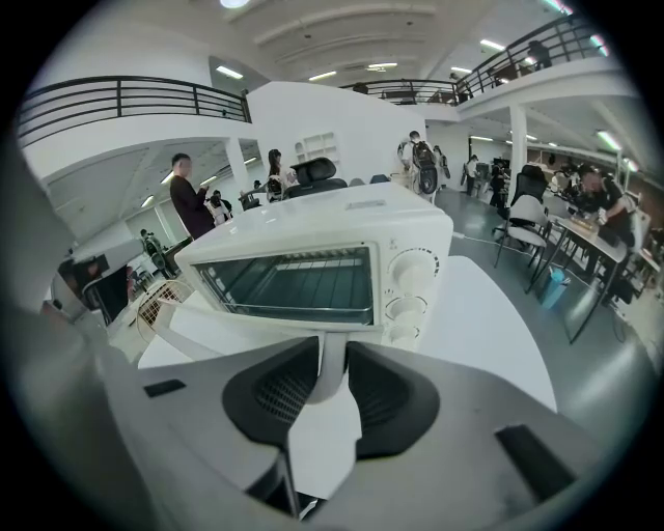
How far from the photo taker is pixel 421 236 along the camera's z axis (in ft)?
0.431

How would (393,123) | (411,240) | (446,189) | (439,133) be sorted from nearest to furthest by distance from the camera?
(411,240)
(393,123)
(439,133)
(446,189)

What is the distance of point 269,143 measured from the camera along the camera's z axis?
323.0 centimetres

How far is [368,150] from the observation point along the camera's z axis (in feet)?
9.936

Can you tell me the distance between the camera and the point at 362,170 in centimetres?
327.9

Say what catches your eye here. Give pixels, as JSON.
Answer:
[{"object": "door handle", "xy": [329, 362]}]

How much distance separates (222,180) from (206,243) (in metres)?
7.719

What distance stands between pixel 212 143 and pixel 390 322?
502.5cm

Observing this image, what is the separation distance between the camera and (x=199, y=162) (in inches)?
136.57

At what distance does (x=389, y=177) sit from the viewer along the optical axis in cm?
321.3

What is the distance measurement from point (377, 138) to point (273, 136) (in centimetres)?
248.5

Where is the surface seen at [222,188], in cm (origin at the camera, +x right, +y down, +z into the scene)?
(-481.9, -318.1, 563.0)

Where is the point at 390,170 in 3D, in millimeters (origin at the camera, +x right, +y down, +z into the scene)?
(1352, -2108, 3221)

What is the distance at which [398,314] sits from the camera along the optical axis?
187mm

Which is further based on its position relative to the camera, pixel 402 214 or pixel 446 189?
pixel 446 189

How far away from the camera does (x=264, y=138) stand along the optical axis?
3.182 metres

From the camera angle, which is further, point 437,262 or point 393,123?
point 393,123

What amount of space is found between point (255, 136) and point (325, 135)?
6.302 ft
